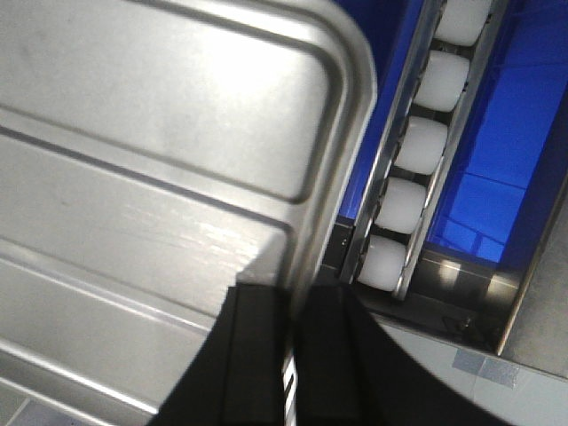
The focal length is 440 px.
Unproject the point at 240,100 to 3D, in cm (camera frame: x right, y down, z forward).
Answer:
(-1.1, -2.4, 10.7)

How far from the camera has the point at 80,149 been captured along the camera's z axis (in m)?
0.120

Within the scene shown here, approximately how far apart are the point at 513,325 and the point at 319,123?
19.9 centimetres

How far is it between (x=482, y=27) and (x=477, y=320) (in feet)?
0.565

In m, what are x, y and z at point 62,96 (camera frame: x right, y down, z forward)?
(-0.058, -0.027, 0.116)

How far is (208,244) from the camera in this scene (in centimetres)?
11.9

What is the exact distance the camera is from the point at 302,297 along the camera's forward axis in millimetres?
108

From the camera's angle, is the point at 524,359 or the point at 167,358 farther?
the point at 524,359

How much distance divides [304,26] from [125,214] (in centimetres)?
6.9

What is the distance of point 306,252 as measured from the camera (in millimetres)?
113

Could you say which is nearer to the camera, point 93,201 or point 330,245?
point 93,201

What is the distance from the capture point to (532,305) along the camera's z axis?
23.3cm

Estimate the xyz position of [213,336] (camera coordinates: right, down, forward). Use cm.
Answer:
(-1.4, 2.8, 8.9)

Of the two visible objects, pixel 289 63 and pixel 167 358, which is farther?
pixel 167 358

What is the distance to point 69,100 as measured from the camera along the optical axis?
4.56 inches

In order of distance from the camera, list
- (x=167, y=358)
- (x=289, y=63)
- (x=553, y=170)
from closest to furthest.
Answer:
(x=289, y=63) < (x=167, y=358) < (x=553, y=170)

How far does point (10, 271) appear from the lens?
0.446ft

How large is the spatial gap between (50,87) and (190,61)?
1.55 inches

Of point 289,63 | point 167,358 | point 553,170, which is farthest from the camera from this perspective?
point 553,170

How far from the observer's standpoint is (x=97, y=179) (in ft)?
0.397

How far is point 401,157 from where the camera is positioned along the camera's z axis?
0.261 meters

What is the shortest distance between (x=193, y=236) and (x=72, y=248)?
0.127ft
